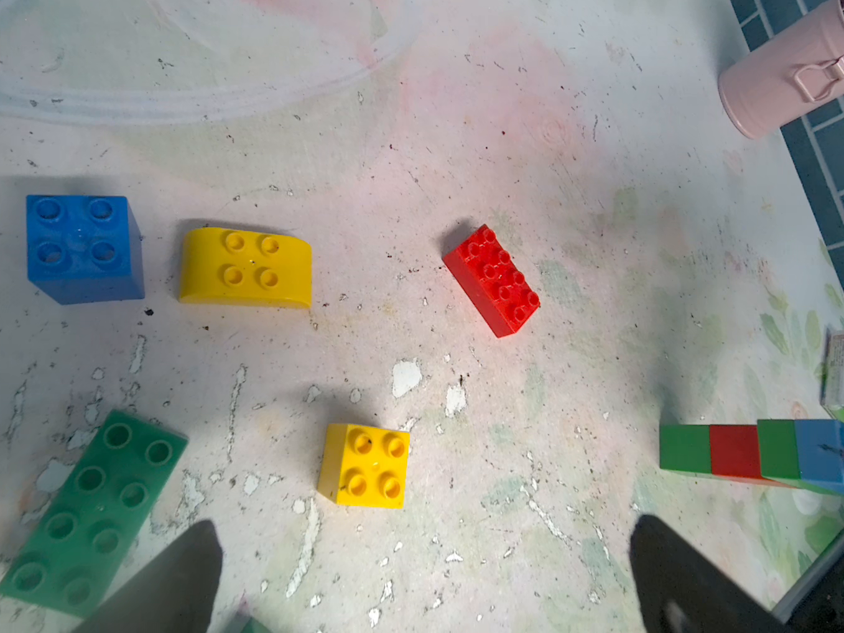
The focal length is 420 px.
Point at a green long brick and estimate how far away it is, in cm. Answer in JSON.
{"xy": [63, 569], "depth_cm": 15.1}
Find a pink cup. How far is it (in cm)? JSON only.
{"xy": [809, 64], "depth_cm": 44.8}
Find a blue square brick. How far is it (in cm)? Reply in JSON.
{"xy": [84, 235], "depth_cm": 16.3}
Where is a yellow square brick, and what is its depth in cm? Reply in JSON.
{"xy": [366, 455], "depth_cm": 18.8}
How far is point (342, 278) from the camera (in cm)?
24.5
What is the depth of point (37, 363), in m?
0.177
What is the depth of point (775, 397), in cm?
41.1
